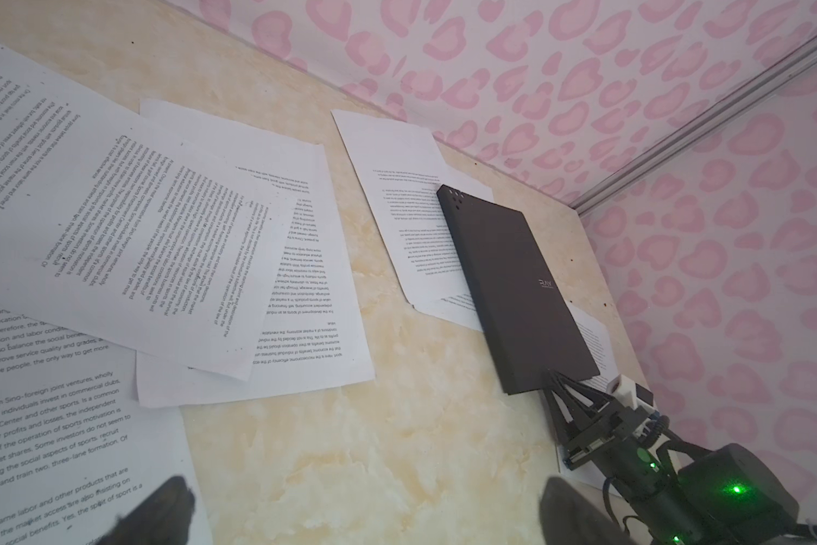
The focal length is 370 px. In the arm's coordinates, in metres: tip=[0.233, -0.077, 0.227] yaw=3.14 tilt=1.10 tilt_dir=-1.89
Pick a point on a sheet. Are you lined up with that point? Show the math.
Sheet: at (33, 202)
Going straight down, the gripper lands at: (195, 519)
Gap right in the image ≈ -0.161 m
Gap up in the image ≈ 0.199 m
Image right, in the arm's axes = (cos(yaw), sin(yaw)) = (cos(3.14), sin(3.14)) = (-1.000, 0.002)
Image up, in the arm's axes = (-sin(yaw), cos(yaw)) = (-0.002, -1.000)
Move = gap right × image right + gap up × image up = -0.161 × (-1.000, 0.002) + 0.199 × (-0.002, -1.000) = (0.161, -0.199) m
Goal = tip + move = (0.233, -0.077) + (0.161, -0.199) = (0.394, -0.276) m
Distance to move = √(0.161² + (-0.199)²) = 0.256 m
Lined up (within 0.02 m)? 0.256 ≥ 0.02, so no
